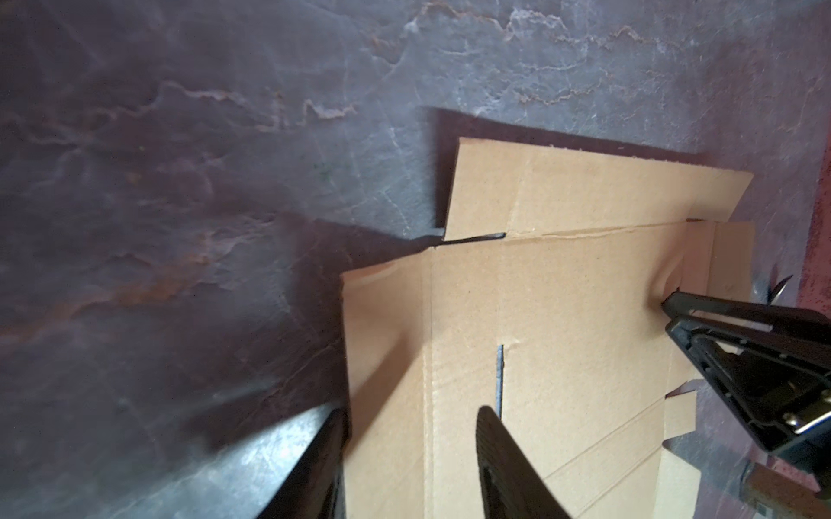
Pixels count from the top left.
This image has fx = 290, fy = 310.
Estimate how far the cardboard at pixel (558, 293) sits to the left or right of the gripper tips. Right by 8.0 cm
How far forward must the end effector still travel before its fingertips come level with the cardboard at pixel (558, 293)? ~7.1 cm
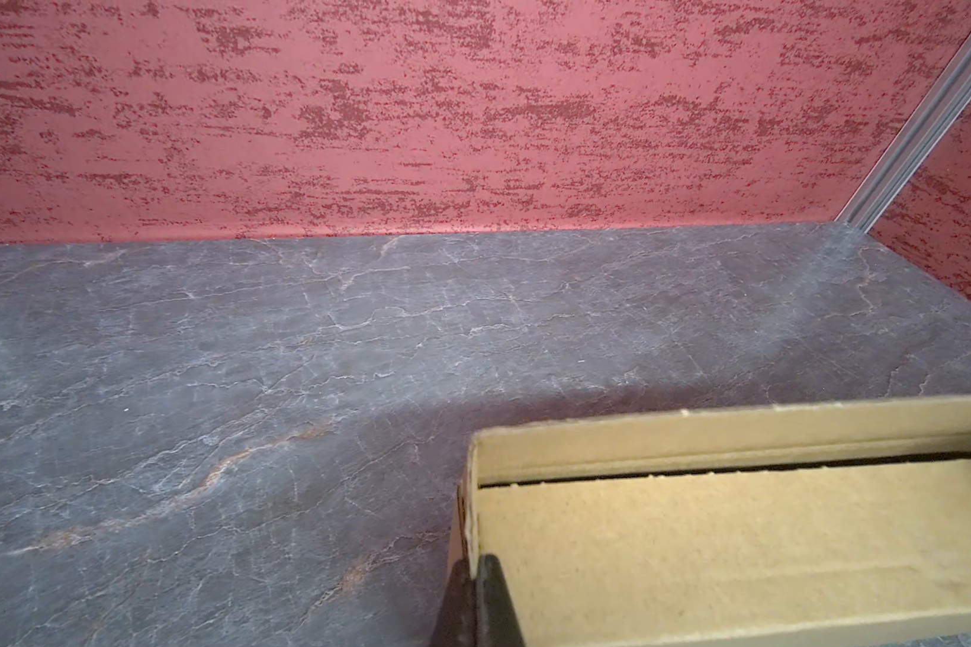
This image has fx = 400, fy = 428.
Estimate how far the cardboard at pixel (774, 528) sits to the left or right of the gripper tips. Right by 11.1 cm
How far forward must the end effector still travel before its fingertips come level with the cardboard at pixel (774, 528)? ~4.2 cm
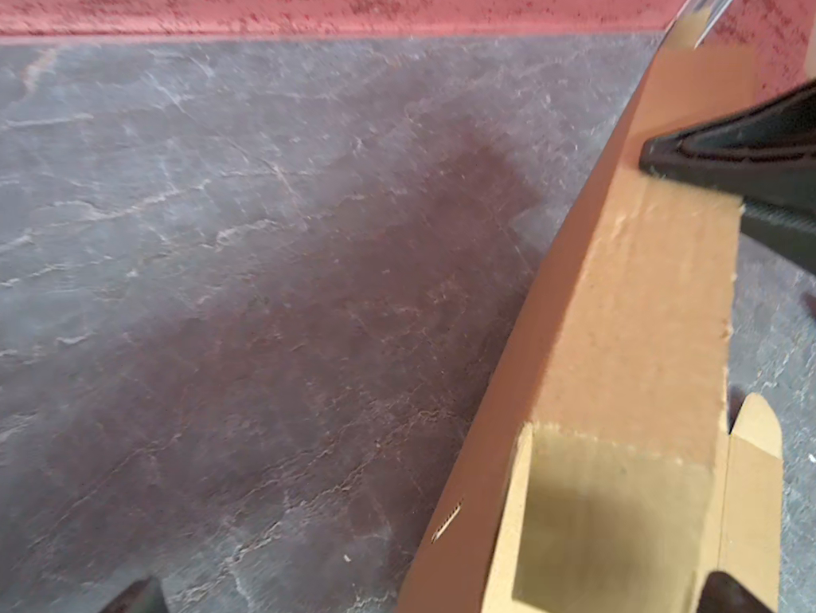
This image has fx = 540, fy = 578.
Estimate how far the cardboard at pixel (603, 407) sits to the left or right of the gripper tips. Right by 3.8 cm
How far forward must the end effector still travel before its fingertips come level with the cardboard at pixel (603, 407)? ~3.1 cm
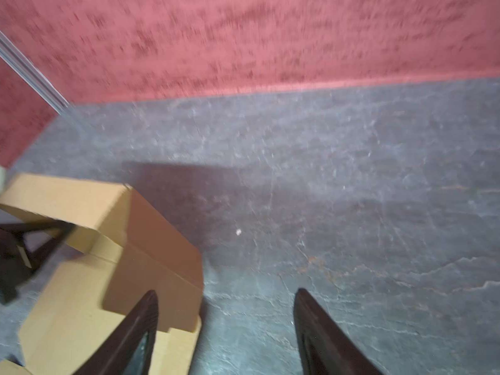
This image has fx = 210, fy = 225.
Estimate how far the box at pixel (139, 257) sits to the left or right of the gripper tips. Left by 5.9 cm
How far forward must the end effector still travel before its fingertips come level with the box at pixel (139, 257)? ~5.4 cm
